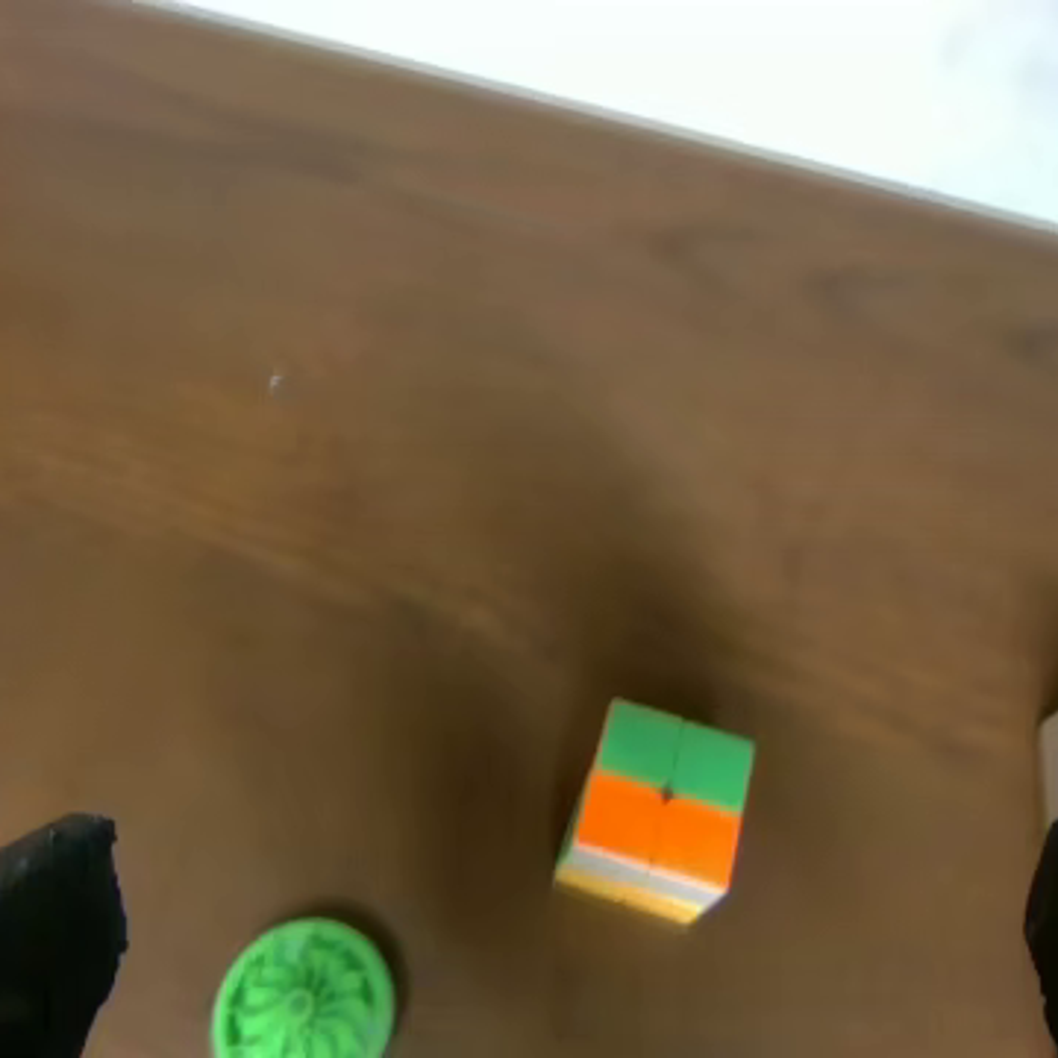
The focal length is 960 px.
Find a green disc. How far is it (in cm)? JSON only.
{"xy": [304, 1000], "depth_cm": 27.8}
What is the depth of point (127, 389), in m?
0.42
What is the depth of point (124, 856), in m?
0.32
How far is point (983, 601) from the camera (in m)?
0.41
